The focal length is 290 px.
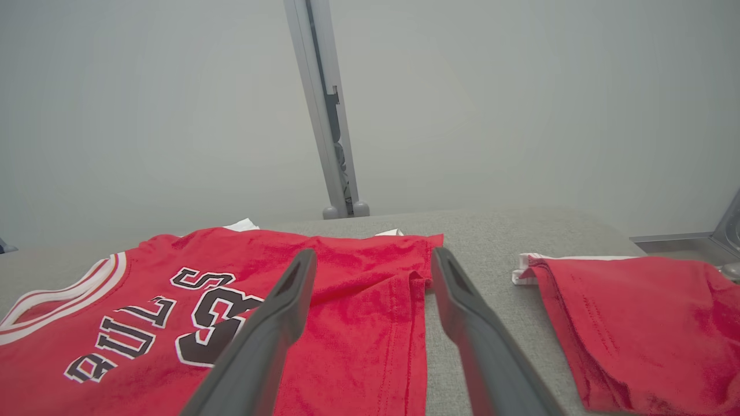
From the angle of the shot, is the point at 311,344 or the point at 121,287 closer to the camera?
the point at 311,344

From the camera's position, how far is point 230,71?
54.1cm

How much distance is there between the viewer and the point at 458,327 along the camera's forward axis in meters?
0.08

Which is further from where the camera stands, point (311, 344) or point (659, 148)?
point (659, 148)

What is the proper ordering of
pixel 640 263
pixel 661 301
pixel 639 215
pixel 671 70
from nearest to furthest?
pixel 661 301 < pixel 640 263 < pixel 671 70 < pixel 639 215

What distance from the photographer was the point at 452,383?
0.19m

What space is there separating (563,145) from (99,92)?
0.97m

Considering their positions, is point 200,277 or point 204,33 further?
point 204,33

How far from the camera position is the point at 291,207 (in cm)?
69.5

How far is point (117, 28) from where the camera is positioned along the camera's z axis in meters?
0.50

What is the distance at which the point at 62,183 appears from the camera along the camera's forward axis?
2.183ft

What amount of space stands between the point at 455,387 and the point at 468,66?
549mm

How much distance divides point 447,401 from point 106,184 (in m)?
0.87

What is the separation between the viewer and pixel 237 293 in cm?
26.1

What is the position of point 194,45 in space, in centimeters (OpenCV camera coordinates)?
(-32.4, -34.4, 51.7)

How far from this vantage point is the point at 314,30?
20.32 inches

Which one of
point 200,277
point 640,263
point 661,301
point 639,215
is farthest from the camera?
point 639,215

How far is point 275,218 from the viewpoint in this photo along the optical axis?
71.3cm

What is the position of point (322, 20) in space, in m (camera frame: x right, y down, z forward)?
(-0.084, -0.375, 0.502)

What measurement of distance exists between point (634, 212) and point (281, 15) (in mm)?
880

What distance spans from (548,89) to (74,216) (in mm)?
1149

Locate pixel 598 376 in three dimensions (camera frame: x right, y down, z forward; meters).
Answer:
(0.141, 0.090, 0.171)

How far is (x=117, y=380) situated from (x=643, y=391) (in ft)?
1.07
